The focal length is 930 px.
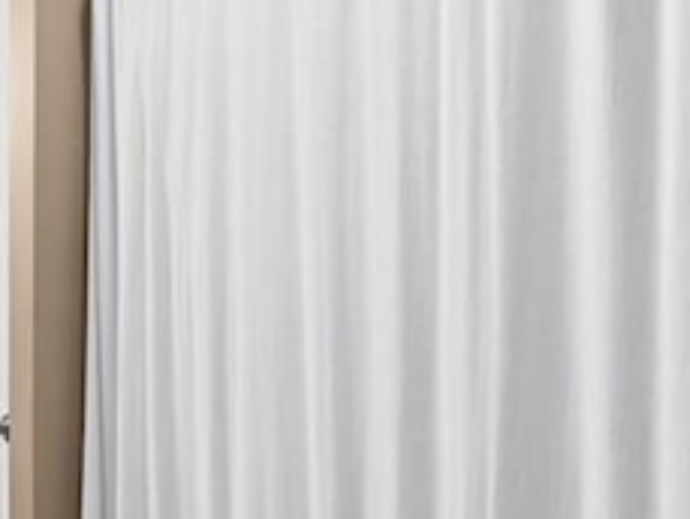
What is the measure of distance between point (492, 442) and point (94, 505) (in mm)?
987

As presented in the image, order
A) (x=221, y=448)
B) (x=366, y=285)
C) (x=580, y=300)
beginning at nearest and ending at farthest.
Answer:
(x=580, y=300)
(x=366, y=285)
(x=221, y=448)

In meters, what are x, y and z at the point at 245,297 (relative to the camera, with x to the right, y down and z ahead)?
(-0.16, 0.06, 1.43)

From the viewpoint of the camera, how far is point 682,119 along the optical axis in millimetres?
868

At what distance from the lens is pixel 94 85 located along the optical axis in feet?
5.94

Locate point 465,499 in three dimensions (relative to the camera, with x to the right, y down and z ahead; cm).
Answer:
(13, 26, 102)

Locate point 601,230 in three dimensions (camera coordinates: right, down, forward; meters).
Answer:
(0.24, -0.02, 0.93)

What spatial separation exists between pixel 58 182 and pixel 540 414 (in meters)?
1.15

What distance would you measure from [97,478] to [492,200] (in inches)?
41.0

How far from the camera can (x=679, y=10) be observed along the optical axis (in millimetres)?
881

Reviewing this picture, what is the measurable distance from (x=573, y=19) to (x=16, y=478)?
1.35 meters

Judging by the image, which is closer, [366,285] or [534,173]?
[534,173]

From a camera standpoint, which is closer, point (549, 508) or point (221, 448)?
point (549, 508)

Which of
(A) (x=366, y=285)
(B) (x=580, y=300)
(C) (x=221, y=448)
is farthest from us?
(C) (x=221, y=448)

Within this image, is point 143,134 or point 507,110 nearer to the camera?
point 507,110

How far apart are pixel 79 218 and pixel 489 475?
1114mm

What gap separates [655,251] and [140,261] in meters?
1.01

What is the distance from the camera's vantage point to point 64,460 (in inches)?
69.1

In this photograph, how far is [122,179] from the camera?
5.64ft

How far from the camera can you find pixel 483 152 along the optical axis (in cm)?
106

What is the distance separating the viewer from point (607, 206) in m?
0.93

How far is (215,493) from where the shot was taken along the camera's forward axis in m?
1.49

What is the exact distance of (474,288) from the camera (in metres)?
1.05
